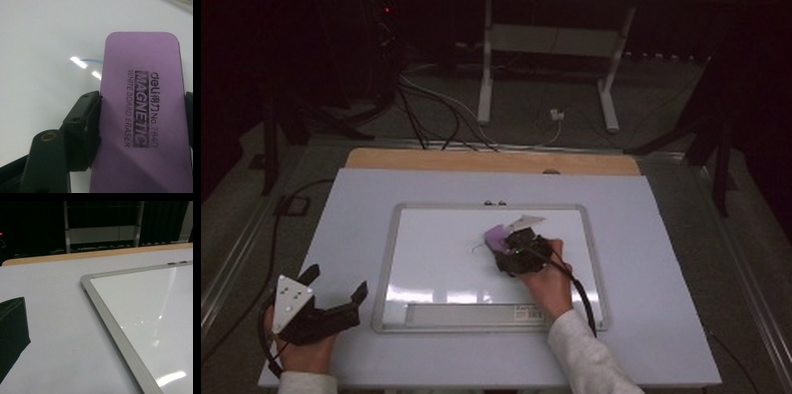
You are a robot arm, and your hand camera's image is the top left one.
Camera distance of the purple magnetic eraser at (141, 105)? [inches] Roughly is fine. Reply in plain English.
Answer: Looks like 3in.
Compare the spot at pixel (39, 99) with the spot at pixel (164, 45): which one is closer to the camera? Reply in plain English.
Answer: Should be the spot at pixel (164, 45).
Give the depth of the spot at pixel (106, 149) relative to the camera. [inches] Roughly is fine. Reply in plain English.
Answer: Looks like 3in.
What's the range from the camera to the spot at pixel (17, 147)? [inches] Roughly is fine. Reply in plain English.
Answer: About 5in.
